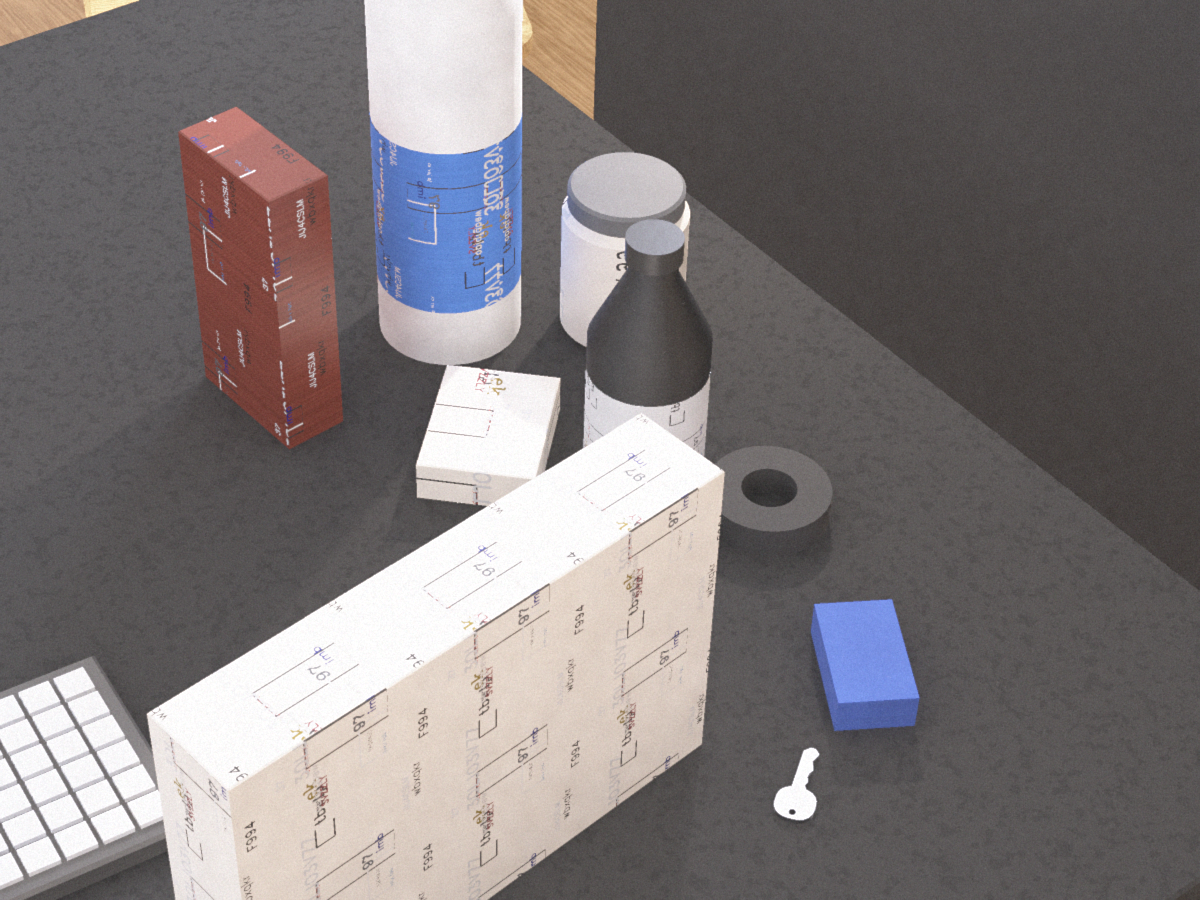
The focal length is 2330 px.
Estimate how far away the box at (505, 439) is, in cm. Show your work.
Actual size ≈ 7.1 cm
Edges: (427, 430), (550, 445)
Size in pixels = √((550 - 427)² + (445 - 430)²) = 124 px
Depth = focal length × actual size / size in pixels = 2330 × 7.1 / 124 = 133.4 cm
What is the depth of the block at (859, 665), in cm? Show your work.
Actual size ≈ 4.6 cm
Edges: (821, 675), (906, 654)
Size in pixels = √((906 - 821)² + (675 - 654)²) = 88 px
Depth = focal length × actual size / size in pixels = 2330 × 4.6 / 88 = 121.8 cm
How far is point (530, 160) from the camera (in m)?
1.585
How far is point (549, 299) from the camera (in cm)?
147.2
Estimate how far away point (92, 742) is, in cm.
116.9
